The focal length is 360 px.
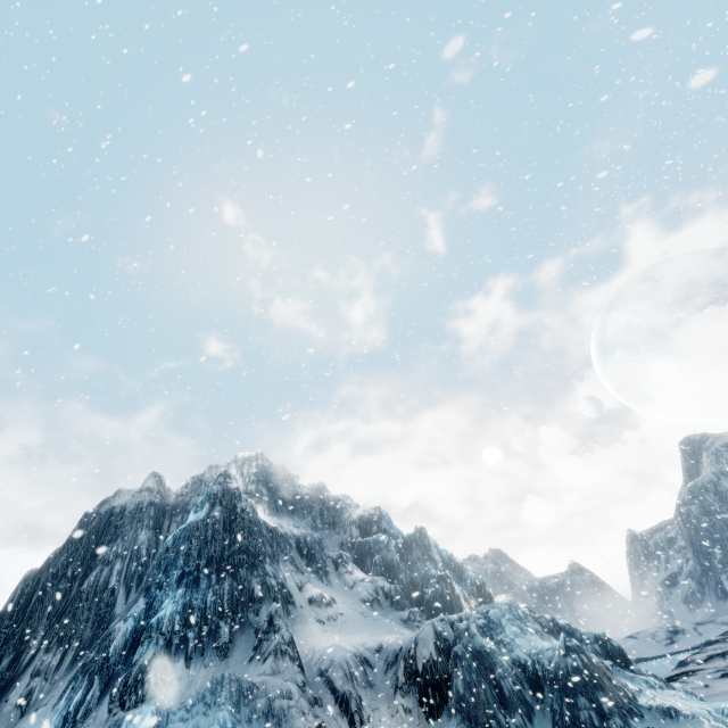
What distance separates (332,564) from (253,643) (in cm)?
1289

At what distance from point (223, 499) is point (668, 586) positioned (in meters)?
97.1

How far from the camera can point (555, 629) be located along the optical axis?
1680 cm

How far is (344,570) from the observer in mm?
30641

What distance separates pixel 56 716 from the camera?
60.8 feet

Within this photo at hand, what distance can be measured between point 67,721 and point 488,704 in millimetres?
19736

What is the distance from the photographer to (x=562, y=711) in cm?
1201

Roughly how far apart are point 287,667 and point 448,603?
17088 mm

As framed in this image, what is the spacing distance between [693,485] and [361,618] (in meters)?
89.6

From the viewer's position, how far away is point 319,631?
21.2 m

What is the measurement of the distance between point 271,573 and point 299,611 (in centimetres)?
301

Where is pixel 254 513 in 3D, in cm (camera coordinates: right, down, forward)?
(-934, 1273, 3098)

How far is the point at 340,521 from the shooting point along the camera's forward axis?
134 feet

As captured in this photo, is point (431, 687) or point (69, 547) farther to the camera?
point (69, 547)

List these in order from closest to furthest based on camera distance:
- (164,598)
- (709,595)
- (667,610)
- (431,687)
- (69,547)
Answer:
1. (431,687)
2. (164,598)
3. (69,547)
4. (709,595)
5. (667,610)

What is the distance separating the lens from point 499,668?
13.8 meters

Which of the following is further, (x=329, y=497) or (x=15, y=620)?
(x=329, y=497)

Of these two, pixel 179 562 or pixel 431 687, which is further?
pixel 179 562

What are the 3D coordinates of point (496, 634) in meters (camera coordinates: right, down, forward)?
(5.69, 11.61, 15.64)

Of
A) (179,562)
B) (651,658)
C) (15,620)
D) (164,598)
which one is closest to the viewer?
(164,598)

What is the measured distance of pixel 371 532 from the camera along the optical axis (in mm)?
37312

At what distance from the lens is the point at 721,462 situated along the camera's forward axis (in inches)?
3027

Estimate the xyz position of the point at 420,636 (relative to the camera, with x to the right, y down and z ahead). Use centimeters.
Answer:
(238, 1152, 1540)
